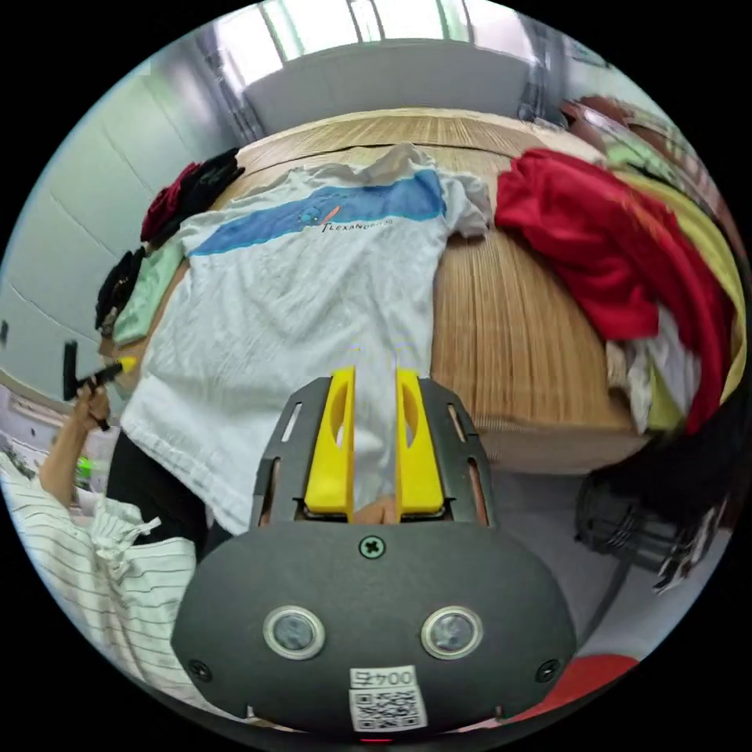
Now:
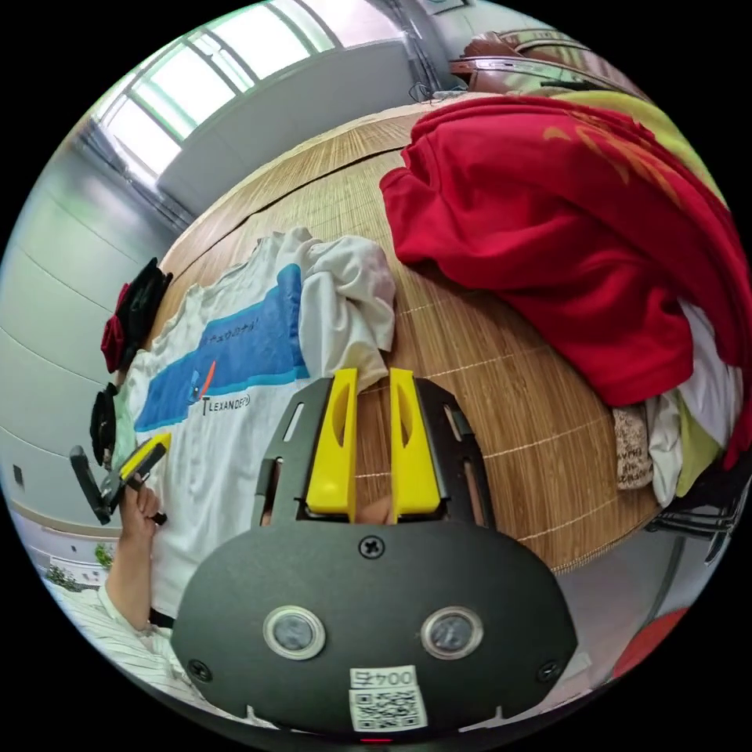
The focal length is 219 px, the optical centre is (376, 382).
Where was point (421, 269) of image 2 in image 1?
[509, 232]
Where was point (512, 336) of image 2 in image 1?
[554, 286]
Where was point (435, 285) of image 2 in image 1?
[515, 244]
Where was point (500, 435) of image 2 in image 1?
[543, 328]
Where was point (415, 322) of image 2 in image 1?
[500, 256]
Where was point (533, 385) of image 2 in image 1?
[562, 312]
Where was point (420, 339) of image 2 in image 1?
[502, 265]
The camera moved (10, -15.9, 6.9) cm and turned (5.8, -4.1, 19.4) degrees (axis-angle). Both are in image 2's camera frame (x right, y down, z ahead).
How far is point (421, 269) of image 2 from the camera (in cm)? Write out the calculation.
Same point in image 1: (509, 232)
Lens distortion: too large to triangulate
Depth ≈ 22.5 cm
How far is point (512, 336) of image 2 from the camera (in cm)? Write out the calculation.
Same point in image 1: (554, 286)
Lens distortion: too large to triangulate
Depth ≈ 17.2 cm
